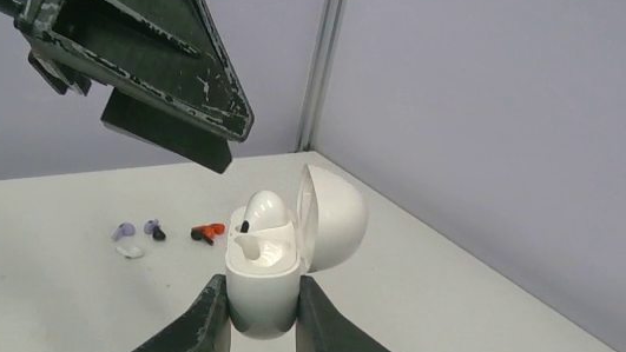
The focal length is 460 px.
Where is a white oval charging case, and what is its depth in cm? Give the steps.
Pixel: (284, 245)
Endpoints: (230, 307), (340, 177)
Size in pixels = √((340 - 230)² + (307 - 177)²) = 170 px
True size ≈ 4.7 cm
Distance = focal length × true size / size in pixels = 460 × 4.7 / 170 = 12.7 cm
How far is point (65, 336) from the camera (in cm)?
40.7
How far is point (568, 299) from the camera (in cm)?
58.8
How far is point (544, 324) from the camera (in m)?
0.547
